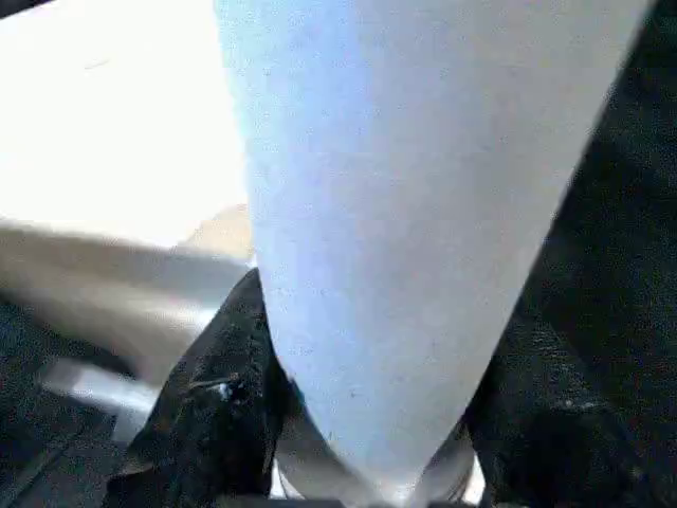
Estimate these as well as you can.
Q1. Please verify whether the lens is less than 2.2 cm from the spot at x=409, y=206. (Y/N)
A1. N.

